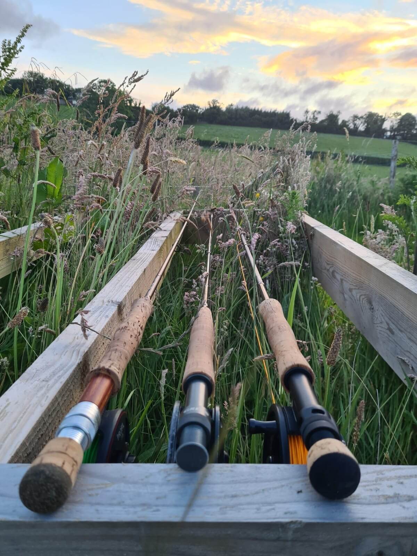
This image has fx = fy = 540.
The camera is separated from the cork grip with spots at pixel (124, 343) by 0.512m.
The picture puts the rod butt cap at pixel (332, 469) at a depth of 0.355m.
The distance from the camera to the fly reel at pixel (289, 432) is 0.438m.
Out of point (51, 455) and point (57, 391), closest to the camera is point (51, 455).
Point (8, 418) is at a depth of 0.441m.
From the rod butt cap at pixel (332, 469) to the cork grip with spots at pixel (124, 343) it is 0.233m.
